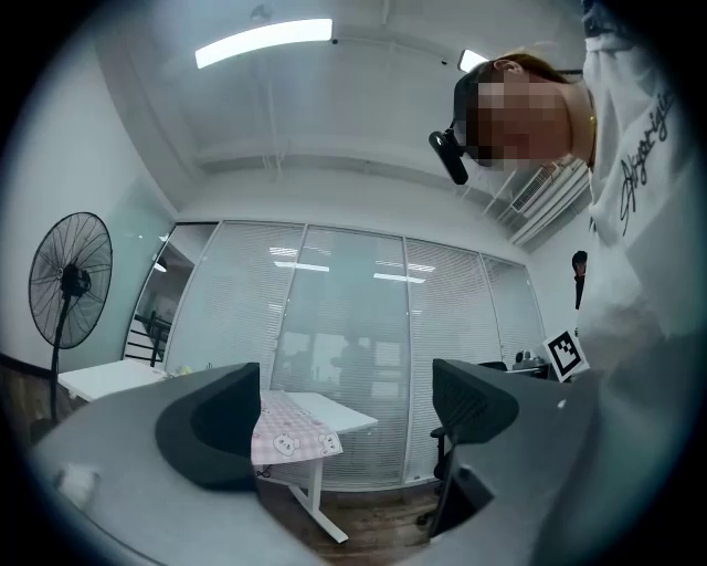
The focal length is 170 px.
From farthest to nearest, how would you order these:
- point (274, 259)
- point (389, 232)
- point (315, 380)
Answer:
point (389, 232) > point (274, 259) > point (315, 380)

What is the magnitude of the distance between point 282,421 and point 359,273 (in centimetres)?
127.7

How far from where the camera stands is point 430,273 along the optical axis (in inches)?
65.96

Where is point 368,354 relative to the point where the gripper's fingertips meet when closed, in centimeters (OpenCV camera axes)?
(10.6, 52.3, 115.8)

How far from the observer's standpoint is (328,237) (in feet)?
5.64

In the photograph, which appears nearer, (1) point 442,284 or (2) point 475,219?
(1) point 442,284

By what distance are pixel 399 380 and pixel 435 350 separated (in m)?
0.43

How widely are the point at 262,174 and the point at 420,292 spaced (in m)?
2.75

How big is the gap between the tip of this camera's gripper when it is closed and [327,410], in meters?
0.89

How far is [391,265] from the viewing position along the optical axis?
5.422 feet

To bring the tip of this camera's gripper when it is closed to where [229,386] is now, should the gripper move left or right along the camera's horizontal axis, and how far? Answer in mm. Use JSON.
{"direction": "left", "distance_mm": 63}

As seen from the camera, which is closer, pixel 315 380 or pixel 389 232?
pixel 315 380

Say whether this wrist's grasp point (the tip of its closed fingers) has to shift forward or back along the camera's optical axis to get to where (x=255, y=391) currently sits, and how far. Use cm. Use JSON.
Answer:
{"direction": "back", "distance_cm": 3.6}

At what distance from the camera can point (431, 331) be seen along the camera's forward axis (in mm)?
1408

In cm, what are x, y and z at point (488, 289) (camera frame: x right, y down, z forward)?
(163.0, 8.3, 170.0)

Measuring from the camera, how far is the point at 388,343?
1321mm

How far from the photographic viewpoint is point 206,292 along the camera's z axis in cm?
130.4

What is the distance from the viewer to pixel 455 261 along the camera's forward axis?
1.80 meters

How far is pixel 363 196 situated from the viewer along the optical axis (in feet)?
6.74

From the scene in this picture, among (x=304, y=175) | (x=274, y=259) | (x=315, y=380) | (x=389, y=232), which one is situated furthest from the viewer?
(x=304, y=175)

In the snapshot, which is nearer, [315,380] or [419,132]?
[315,380]

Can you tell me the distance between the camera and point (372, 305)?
1.45 metres

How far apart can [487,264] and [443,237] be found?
727 millimetres

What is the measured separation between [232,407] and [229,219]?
7.587 feet

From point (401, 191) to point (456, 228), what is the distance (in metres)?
0.94

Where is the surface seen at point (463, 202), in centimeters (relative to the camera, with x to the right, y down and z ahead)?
(181.3, -132.1, 232.7)

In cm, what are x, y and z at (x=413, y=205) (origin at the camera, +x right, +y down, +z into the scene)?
(81.6, -106.1, 209.9)
